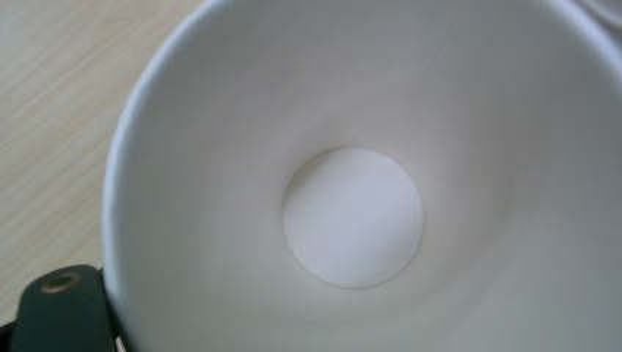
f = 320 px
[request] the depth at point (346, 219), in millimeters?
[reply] approximately 127mm
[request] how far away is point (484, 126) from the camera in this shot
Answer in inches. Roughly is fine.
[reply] approximately 4in
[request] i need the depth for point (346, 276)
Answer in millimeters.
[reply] approximately 122mm
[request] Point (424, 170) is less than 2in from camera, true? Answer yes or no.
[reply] no
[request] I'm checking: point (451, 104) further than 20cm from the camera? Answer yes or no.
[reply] no
